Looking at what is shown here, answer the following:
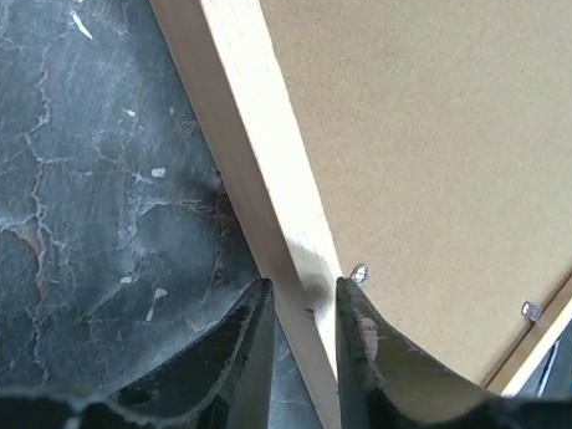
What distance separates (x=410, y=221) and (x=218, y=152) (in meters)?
0.08

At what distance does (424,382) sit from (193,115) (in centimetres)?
8.7

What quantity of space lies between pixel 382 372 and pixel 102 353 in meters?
0.08

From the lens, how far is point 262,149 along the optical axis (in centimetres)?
12.6

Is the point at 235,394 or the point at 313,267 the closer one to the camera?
the point at 235,394

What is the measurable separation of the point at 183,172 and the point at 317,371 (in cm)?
7.7

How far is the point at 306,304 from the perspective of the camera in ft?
0.48

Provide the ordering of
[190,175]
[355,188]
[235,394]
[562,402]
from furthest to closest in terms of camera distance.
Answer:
[355,188] > [190,175] > [235,394] > [562,402]

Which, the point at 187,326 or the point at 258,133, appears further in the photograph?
the point at 187,326

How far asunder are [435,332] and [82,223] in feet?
0.48

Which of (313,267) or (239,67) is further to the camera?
(313,267)

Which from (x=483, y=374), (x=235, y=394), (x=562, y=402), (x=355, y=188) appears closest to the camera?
(x=562, y=402)

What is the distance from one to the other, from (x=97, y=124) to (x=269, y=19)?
0.05 metres

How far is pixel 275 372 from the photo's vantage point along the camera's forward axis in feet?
0.57

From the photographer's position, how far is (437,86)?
0.18m

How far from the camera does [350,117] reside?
160 millimetres

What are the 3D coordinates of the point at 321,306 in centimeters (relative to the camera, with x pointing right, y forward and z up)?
(1.0, 15.0, -2.6)

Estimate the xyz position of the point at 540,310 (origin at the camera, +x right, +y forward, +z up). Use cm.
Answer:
(13.4, 27.6, -5.0)

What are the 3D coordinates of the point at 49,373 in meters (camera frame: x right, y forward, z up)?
(-0.055, 0.125, -0.037)

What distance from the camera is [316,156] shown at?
0.15 meters

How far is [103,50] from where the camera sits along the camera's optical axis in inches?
4.64

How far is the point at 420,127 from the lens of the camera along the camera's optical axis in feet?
0.60

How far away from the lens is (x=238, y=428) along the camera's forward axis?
75 mm
